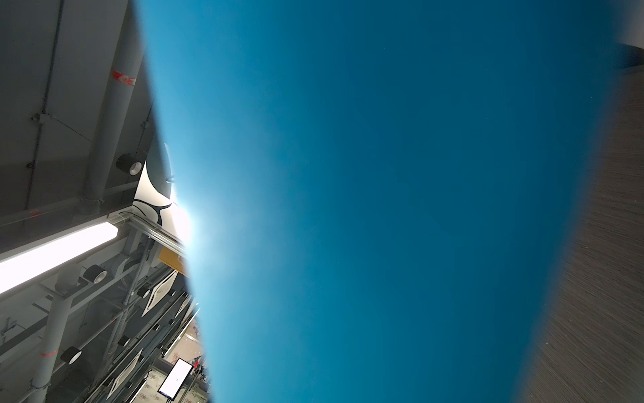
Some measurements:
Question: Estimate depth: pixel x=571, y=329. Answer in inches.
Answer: roughly 13.0 in

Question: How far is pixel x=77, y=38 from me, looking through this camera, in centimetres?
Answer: roughly 189.7 cm

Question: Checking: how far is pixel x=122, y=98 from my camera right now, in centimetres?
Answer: roughly 173.7 cm

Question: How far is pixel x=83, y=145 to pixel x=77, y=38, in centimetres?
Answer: roughly 95.7 cm

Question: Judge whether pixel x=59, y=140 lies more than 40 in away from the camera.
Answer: yes

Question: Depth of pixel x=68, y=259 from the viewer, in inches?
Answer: roughly 22.3 in

